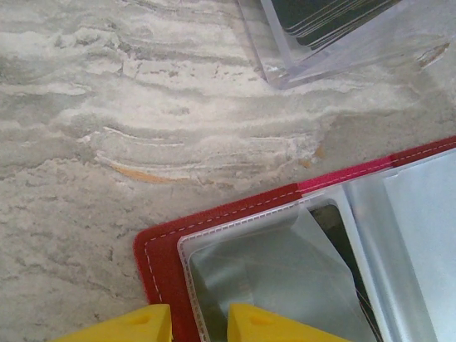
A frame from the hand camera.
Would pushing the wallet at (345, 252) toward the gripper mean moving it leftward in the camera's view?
yes
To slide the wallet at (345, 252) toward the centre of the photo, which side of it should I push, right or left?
right
